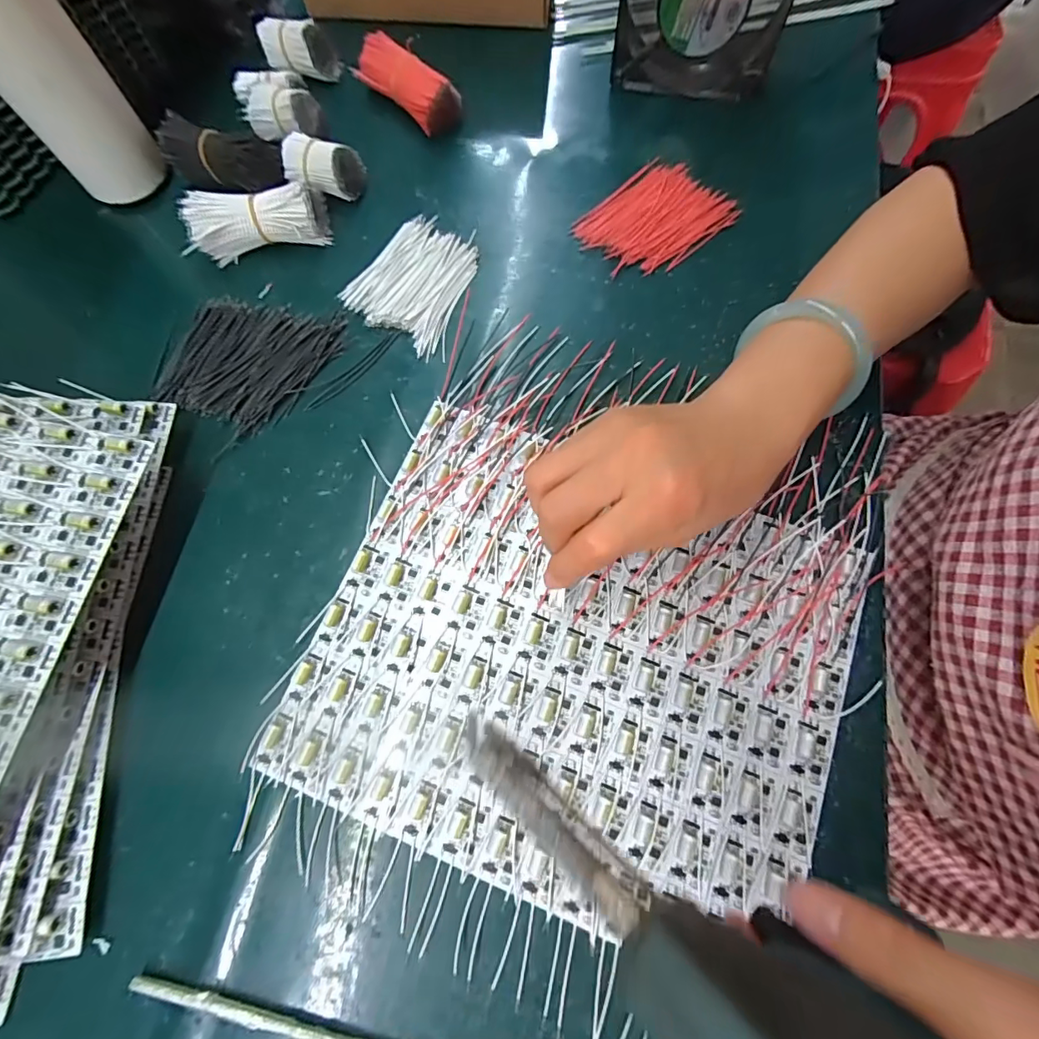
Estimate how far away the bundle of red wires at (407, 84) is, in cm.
39.1
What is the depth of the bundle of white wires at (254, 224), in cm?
35.5
